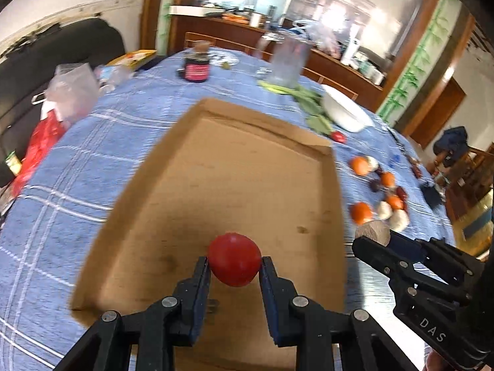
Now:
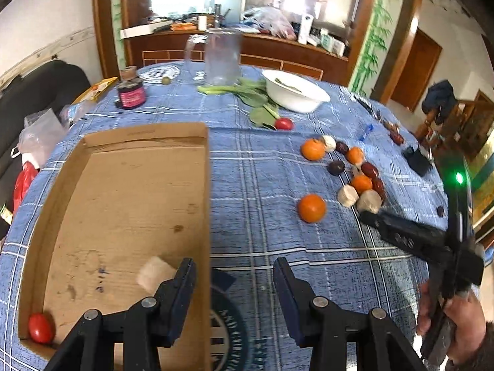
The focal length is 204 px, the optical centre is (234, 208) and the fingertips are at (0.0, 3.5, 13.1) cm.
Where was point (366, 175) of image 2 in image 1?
[399, 197]
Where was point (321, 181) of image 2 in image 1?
[365, 194]
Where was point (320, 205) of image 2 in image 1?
[368, 212]
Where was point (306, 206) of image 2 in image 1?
[359, 211]
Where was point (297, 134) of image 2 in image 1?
[347, 149]
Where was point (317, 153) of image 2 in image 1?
[363, 169]
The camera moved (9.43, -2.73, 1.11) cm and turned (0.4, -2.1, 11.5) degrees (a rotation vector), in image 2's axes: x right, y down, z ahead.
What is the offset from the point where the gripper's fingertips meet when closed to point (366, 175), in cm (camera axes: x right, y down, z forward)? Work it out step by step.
In image 1: (399, 197)
Lens distortion: too large to triangulate
Estimated depth ~ 24.9 cm
Right of the camera ~ 19.1 cm
Down from the camera ~ -4.8 cm
From the fingertips = (right, down, depth) - fingertips = (19.1, -4.8, 24.9) - (0.0, 3.5, 13.1) = (19.1, -8.3, 11.8) cm
Would the fingertips close on that exact spot? no
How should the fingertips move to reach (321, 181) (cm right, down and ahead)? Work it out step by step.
In image 1: (365, 194)
Lens distortion: too large to triangulate
Estimated depth ~ 26.9 cm
Right of the camera ~ 12.3 cm
Down from the camera ~ -3.8 cm
From the fingertips = (right, down, depth) - fingertips = (12.3, -3.8, 26.9) - (0.0, 3.5, 13.1) = (12.3, -7.3, 13.8) cm
Would the fingertips close on that exact spot? no
